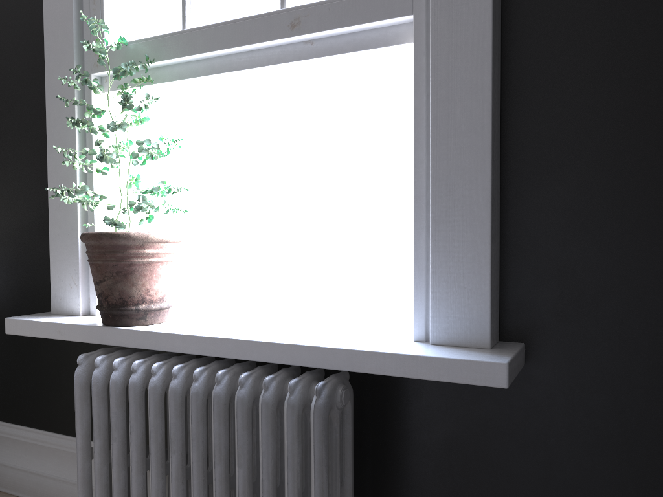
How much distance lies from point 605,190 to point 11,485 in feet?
9.44

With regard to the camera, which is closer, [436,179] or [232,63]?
[436,179]

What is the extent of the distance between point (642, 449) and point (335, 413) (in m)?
0.86

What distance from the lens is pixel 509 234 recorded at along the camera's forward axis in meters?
1.73

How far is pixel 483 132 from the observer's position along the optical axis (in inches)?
63.7

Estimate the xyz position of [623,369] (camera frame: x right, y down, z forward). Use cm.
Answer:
(82, 31, 161)

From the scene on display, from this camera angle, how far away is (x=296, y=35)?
6.25ft

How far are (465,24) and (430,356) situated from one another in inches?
37.0

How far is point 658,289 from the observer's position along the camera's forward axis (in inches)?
61.6

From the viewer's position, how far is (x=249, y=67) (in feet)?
6.74

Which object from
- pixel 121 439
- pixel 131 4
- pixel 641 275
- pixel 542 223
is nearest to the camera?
pixel 641 275

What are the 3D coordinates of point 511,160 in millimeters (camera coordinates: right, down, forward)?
(540, -299, 1720)

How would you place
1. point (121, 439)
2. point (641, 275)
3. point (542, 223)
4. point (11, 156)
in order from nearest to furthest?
point (641, 275) < point (542, 223) < point (121, 439) < point (11, 156)

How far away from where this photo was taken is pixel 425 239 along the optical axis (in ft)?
5.71

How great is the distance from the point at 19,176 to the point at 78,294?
0.77 m

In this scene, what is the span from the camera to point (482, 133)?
1.62m

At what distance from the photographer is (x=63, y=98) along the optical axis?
206 cm

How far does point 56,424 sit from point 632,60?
2711mm

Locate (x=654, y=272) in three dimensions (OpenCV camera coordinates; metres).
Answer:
(0.88, 0.03, 1.57)

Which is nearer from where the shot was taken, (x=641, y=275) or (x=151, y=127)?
(x=641, y=275)

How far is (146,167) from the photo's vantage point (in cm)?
273

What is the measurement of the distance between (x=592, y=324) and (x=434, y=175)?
2.04ft

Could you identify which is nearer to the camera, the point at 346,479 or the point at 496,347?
the point at 496,347
